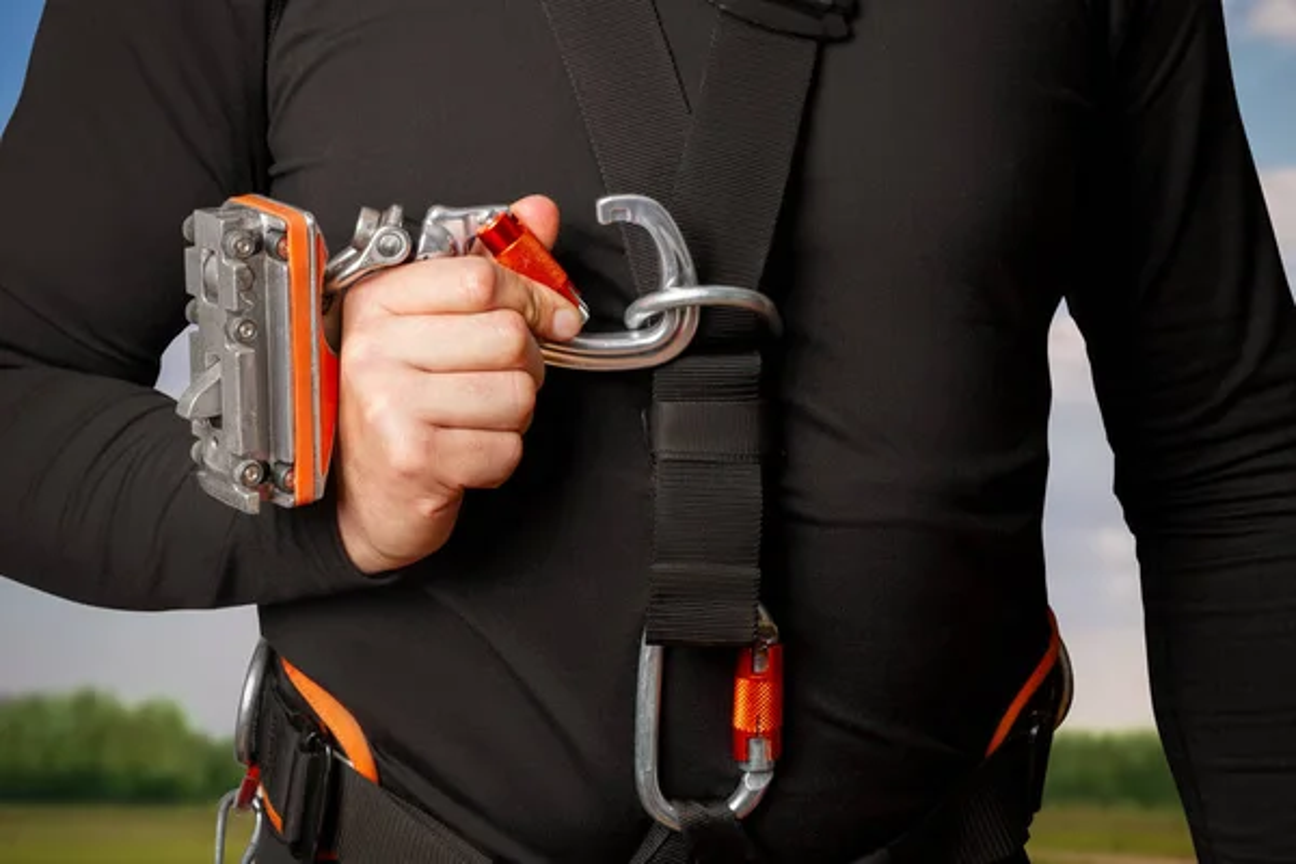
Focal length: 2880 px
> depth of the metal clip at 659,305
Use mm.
roughly 1099 mm
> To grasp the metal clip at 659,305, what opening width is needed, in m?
roughly 0.081 m
